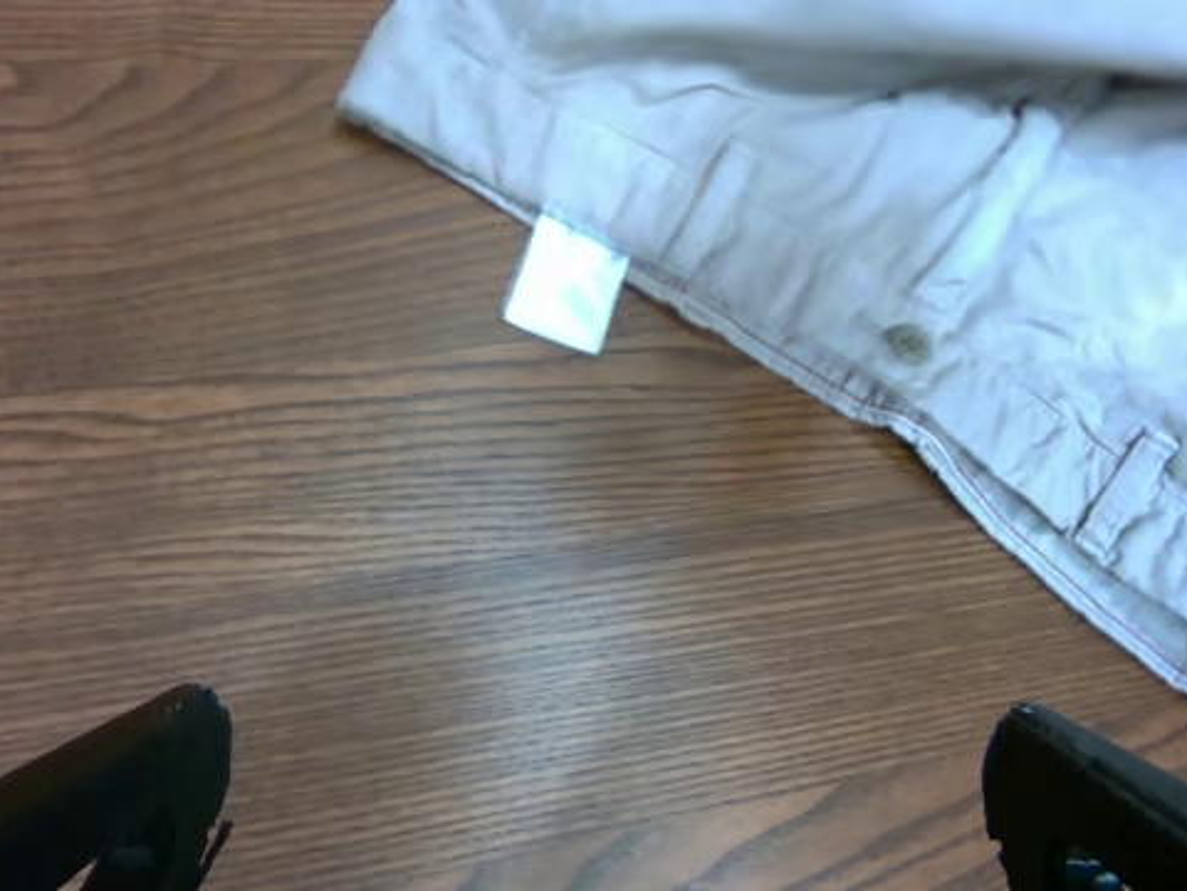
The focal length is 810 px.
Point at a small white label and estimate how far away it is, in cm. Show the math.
Pixel: (574, 271)
Endpoints: (519, 266), (614, 302)
Apparent span = √((614 − 519)² + (302 − 266)²) = 102 px
Physical span ≈ 3.7 cm
Distance = focal length × physical span / apparent span = 810 × 3.7 / 102 = 29.4 cm
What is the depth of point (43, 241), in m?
0.262
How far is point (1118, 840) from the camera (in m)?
0.072
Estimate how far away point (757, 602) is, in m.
0.277
